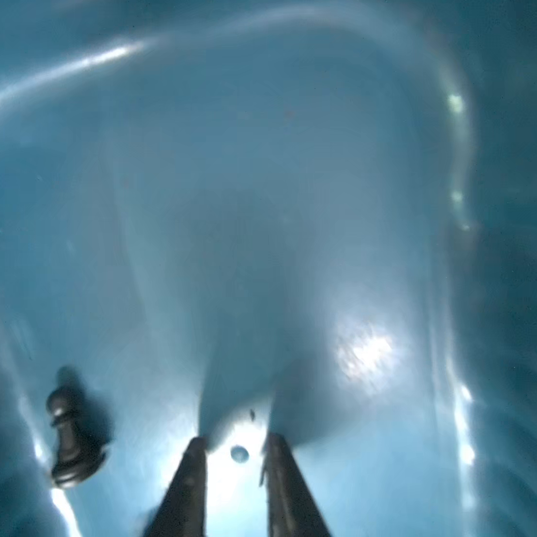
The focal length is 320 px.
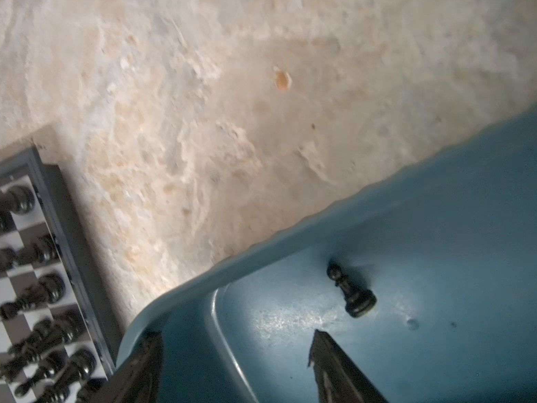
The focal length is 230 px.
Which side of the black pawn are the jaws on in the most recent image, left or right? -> Left
